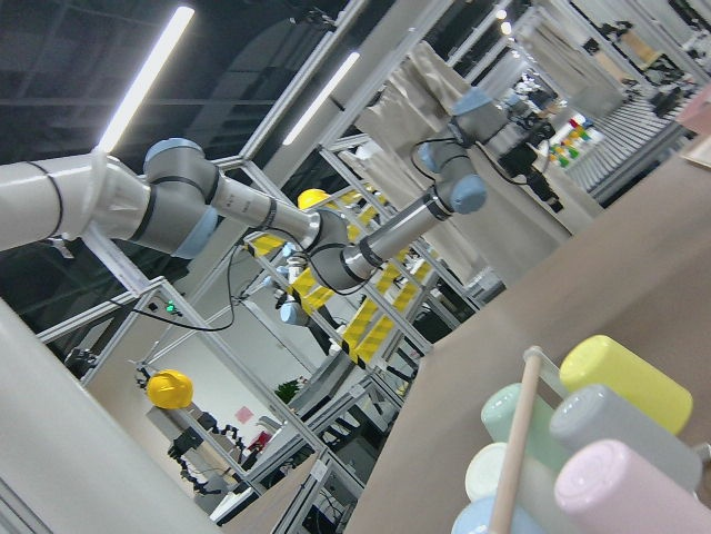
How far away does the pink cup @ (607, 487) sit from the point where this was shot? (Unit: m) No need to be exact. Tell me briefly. About 0.30 m from the camera.
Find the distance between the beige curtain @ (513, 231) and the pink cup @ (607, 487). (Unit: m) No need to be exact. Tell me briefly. About 1.86 m apart.
